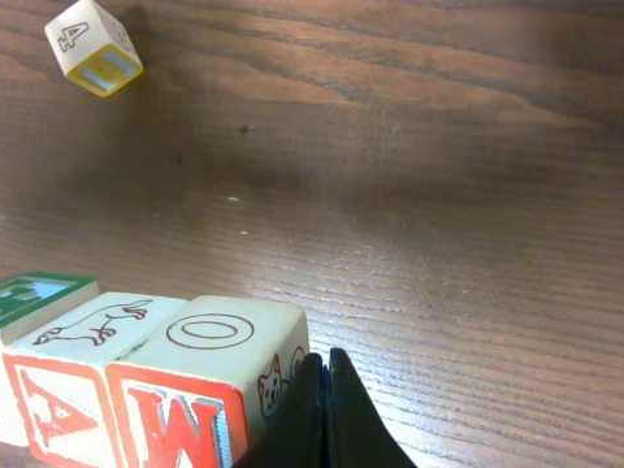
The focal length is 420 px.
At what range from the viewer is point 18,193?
242 millimetres

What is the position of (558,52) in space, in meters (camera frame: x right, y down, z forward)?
(0.108, -0.079, 0.182)

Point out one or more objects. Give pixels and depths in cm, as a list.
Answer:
- block (96, 341): 8.7 cm

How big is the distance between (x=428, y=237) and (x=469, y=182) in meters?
0.030

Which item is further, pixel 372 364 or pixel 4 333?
pixel 372 364

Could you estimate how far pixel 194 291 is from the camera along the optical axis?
8.36 inches

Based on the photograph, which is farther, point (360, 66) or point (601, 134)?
point (360, 66)

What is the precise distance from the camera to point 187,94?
22.2 cm

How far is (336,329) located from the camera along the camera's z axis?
0.195 metres

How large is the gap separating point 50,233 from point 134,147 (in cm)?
6.9

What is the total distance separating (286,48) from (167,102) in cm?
7.0

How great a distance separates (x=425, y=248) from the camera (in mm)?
188

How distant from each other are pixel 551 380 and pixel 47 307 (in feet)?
0.600

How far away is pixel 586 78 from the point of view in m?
0.179

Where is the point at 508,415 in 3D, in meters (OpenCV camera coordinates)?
(0.083, 0.076, 0.176)

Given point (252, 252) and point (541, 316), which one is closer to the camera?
point (541, 316)

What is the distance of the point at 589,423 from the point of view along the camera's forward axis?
0.169 metres

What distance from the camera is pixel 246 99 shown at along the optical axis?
0.703 feet
